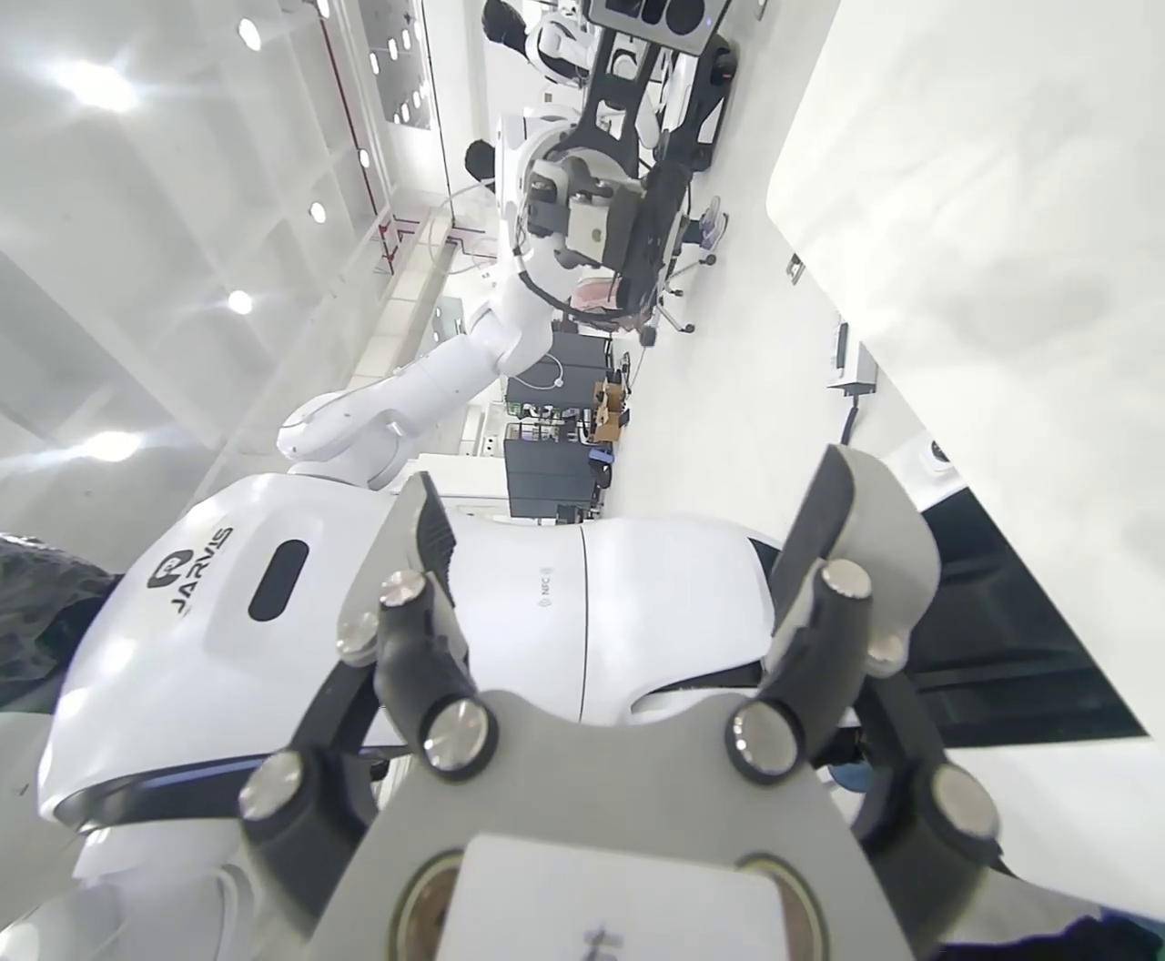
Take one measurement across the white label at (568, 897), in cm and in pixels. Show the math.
Actual span ≈ 3.6 cm
Edges: (453, 897), (779, 897)
Span in pixels = 779 − 453 = 326 px
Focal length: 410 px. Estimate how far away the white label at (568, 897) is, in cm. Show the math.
Distance = focal length × actual span / span in pixels = 410 × 3.6 / 326 = 4.5 cm
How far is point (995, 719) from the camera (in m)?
0.535
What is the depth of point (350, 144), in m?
5.785
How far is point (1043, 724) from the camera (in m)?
0.491
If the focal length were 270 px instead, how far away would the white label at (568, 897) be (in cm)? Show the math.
Distance = focal length × actual span / span in pixels = 270 × 3.6 / 326 = 3.0 cm
